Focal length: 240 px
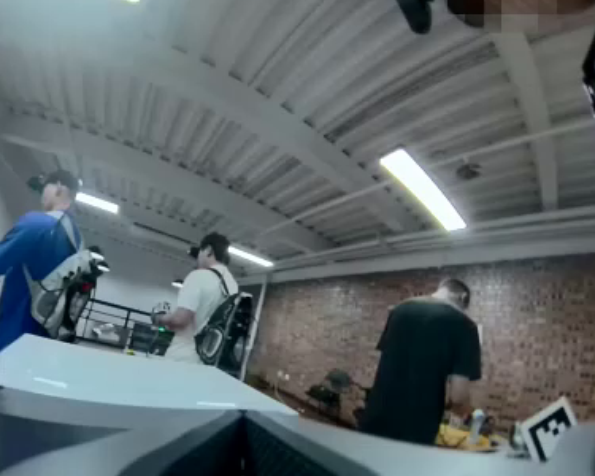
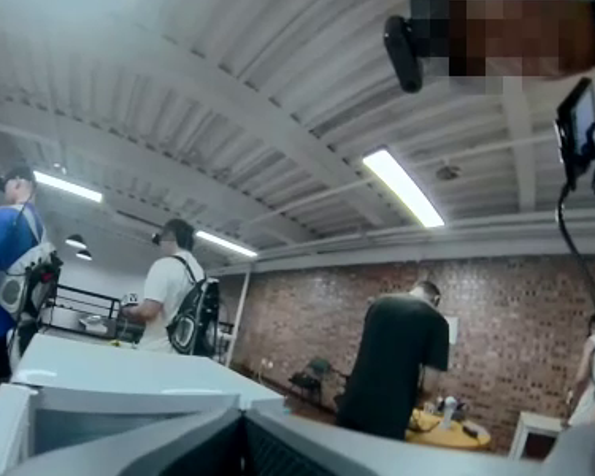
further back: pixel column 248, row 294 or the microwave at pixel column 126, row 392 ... Pixel column 248, row 294.
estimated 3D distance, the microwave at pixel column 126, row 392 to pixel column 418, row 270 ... 3.42 m.
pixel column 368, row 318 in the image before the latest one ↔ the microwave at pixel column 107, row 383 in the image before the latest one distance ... 3.55 m.
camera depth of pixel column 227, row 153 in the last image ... 2.69 m.
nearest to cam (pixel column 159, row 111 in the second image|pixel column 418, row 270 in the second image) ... Pixel column 159, row 111 in the second image.
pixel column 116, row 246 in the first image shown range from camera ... 3.75 m.
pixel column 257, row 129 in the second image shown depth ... 1.94 m.
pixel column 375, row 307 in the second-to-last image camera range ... 3.37 m.
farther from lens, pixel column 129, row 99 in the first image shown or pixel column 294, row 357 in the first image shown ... Pixel column 294, row 357 in the first image shown.
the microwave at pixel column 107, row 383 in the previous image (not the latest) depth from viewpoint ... 0.18 m.
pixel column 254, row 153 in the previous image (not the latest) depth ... 2.58 m.
